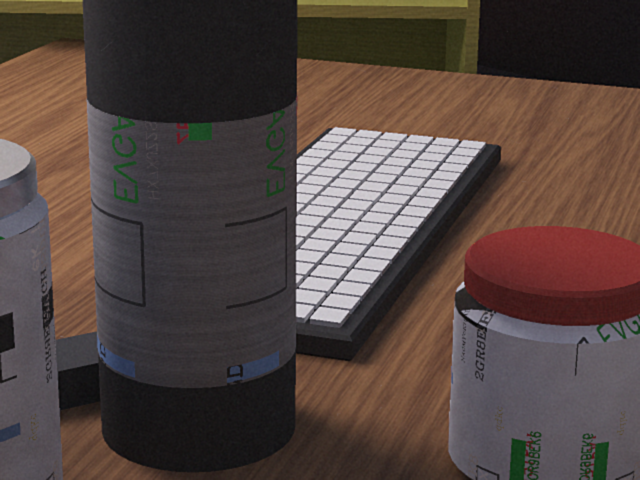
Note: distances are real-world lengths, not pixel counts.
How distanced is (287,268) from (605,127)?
0.577m

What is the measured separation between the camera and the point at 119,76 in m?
0.598

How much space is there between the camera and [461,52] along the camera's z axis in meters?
1.427

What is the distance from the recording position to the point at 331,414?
0.702 metres

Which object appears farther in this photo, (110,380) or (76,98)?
(76,98)

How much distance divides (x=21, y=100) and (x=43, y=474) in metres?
0.671

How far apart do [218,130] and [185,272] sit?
6.1 cm

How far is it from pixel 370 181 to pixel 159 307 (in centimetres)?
37.4

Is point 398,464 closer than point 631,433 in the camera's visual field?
No

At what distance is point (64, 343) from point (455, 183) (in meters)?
0.344

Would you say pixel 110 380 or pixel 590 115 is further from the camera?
pixel 590 115

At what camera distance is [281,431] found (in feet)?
2.187

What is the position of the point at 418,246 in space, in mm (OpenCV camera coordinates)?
(57, 4, 873)

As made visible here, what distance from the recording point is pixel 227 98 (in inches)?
23.45

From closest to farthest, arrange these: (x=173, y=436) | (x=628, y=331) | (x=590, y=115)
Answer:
(x=628, y=331) < (x=173, y=436) < (x=590, y=115)

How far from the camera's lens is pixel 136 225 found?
61.5 centimetres

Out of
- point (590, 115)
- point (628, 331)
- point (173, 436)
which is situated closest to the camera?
point (628, 331)

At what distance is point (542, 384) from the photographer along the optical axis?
0.600m

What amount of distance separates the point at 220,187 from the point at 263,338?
0.073 meters

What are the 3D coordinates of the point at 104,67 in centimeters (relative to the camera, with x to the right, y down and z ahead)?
(-8.6, -6.9, 60.2)

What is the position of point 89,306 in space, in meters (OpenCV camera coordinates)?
(-0.125, 0.036, 0.820)

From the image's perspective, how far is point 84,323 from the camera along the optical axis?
0.799 meters

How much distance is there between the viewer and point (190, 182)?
0.604 m
